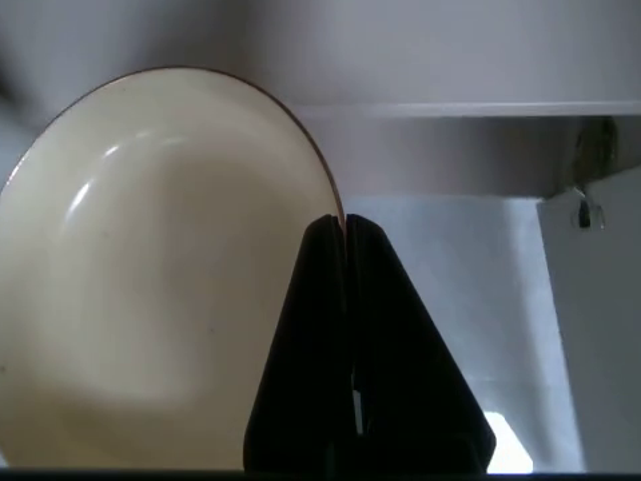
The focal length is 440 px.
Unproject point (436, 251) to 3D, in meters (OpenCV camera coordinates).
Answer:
(0.156, 0.015, 0.597)

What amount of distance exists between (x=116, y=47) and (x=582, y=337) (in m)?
0.446

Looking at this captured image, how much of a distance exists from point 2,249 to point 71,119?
0.050 meters

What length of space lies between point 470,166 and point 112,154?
0.405 m

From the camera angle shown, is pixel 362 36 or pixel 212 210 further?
pixel 362 36

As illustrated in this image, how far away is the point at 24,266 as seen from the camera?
0.149 metres

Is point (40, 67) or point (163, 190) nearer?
point (163, 190)

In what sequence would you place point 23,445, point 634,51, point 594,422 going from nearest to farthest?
point 23,445, point 634,51, point 594,422

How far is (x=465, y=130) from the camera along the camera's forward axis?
1.578 feet

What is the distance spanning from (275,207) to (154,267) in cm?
5.0

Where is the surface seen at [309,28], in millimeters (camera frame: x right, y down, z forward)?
(-6, -113, 234)

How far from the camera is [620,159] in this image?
0.318 meters

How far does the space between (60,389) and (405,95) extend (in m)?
0.197

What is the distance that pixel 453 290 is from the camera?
0.592 metres

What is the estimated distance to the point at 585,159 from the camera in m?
0.366

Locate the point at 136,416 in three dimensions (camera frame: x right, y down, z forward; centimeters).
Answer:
(-6.1, 5.8, 14.4)

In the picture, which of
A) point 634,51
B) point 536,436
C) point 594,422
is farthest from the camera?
point 536,436

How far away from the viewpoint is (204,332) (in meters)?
0.149

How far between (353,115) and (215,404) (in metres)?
0.156

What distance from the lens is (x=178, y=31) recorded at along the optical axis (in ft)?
0.798

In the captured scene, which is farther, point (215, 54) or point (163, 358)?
point (215, 54)

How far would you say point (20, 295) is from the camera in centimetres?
14.7

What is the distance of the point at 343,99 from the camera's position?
23.0cm
